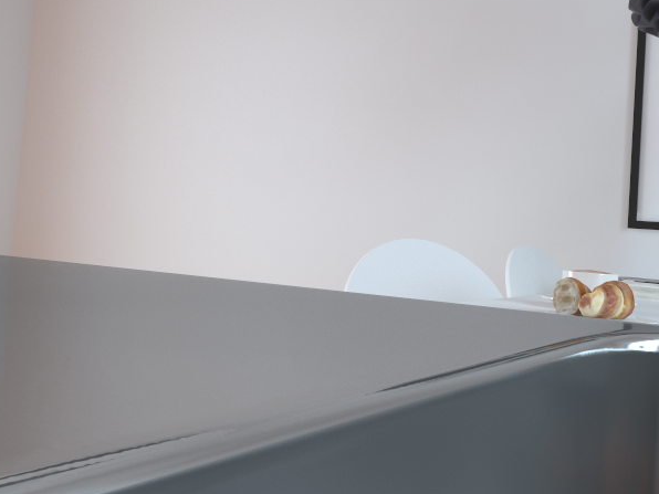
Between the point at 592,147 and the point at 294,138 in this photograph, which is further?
the point at 294,138

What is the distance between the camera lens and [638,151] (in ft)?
8.40

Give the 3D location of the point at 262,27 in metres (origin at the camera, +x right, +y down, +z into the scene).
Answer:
(-0.22, -0.72, 3.17)

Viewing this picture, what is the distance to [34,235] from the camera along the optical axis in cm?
365

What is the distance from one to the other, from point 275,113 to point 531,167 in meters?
0.87

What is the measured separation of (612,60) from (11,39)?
2204 mm

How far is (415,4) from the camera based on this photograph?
2.90 m

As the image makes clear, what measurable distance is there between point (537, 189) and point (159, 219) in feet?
4.37

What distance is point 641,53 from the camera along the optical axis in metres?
2.56

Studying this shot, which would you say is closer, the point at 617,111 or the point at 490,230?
the point at 617,111

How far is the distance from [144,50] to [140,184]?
0.47 metres

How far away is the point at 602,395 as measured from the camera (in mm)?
203

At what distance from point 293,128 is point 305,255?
41cm

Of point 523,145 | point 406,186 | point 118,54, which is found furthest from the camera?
point 118,54

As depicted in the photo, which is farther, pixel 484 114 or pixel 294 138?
pixel 294 138

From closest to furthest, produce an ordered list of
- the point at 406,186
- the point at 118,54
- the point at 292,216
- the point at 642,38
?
the point at 642,38, the point at 406,186, the point at 292,216, the point at 118,54

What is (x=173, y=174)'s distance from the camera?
3.34 m

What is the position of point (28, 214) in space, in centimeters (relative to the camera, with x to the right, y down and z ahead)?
(-112, -12, 367)

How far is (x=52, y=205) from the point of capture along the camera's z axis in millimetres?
3613

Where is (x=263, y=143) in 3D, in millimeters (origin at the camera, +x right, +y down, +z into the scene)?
(-213, -337, 3163)

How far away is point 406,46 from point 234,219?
2.63 feet

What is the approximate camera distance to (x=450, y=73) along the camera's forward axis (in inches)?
112

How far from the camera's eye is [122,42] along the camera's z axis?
3.47 m
